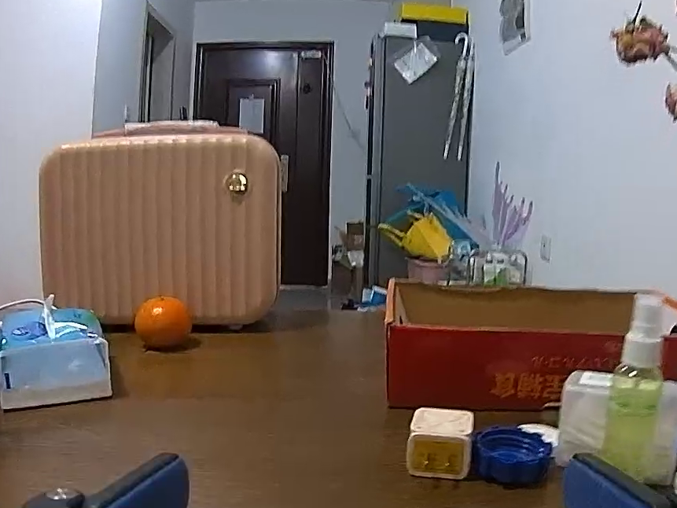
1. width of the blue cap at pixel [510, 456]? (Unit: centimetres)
5.2 centimetres or so.
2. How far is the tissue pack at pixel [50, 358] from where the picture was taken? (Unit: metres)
I'd say 0.437 metres.
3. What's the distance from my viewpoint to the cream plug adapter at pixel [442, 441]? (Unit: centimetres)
Maybe 36.0 centimetres.
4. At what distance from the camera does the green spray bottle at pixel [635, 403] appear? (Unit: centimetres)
Maybe 31.5 centimetres.
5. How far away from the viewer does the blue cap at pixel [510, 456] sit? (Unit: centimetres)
The camera is 36.0 centimetres from the blue cap at pixel [510, 456].
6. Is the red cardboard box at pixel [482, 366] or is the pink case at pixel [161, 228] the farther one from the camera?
The pink case is farther.
